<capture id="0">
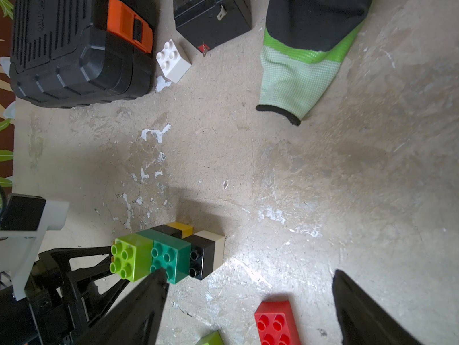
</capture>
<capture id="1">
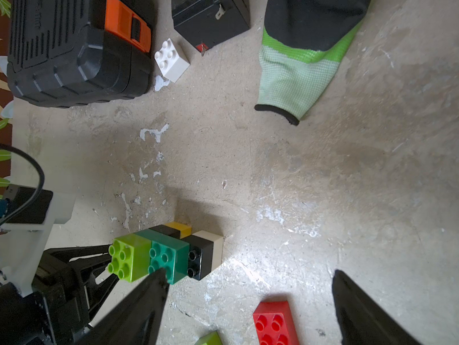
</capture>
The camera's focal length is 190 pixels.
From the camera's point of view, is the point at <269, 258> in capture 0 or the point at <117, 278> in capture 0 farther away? I'd go with the point at <117, 278> in capture 0.
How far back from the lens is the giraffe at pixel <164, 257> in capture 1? Maybe 184 mm.
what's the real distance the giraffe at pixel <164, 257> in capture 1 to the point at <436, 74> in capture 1 Somewhere around 262 mm.
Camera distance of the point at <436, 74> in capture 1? Maybe 133 mm.
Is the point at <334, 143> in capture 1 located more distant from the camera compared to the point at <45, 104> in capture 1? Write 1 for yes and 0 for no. 0
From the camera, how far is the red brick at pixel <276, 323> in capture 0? 176 mm or so.
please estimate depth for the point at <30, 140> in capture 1 Approximately 509 mm.
